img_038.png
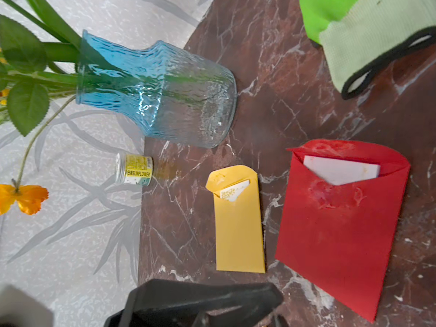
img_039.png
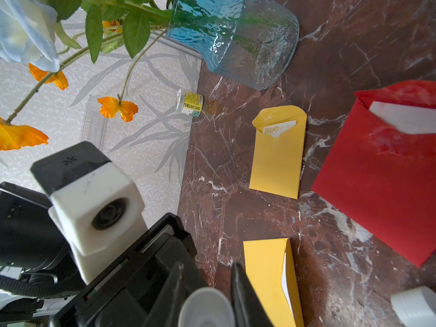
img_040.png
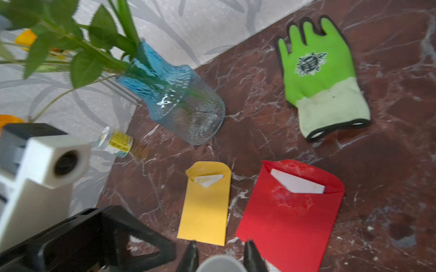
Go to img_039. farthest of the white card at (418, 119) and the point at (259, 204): the point at (259, 204)
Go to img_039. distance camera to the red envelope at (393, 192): 174 millimetres
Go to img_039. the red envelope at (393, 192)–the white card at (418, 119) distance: 61 millimetres
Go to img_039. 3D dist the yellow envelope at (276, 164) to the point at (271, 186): 33 millimetres
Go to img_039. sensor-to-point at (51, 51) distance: 143 millimetres
